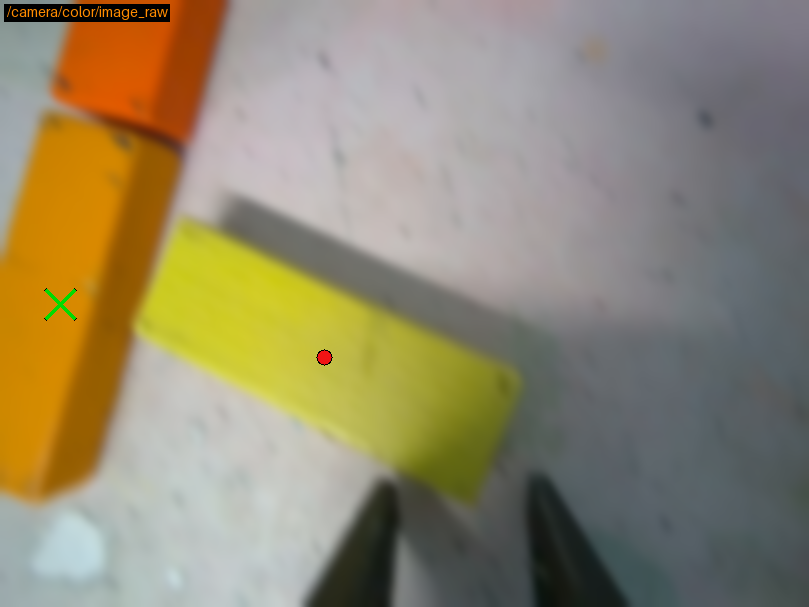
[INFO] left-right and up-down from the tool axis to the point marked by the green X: 9.8 centimetres left, 3.8 centimetres up.
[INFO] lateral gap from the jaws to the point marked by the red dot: 3.0 centimetres left.
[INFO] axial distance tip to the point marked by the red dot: 0.8 centimetres.
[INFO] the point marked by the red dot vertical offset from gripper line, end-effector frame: 3.2 centimetres up.
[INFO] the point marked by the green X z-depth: 9.6 centimetres.
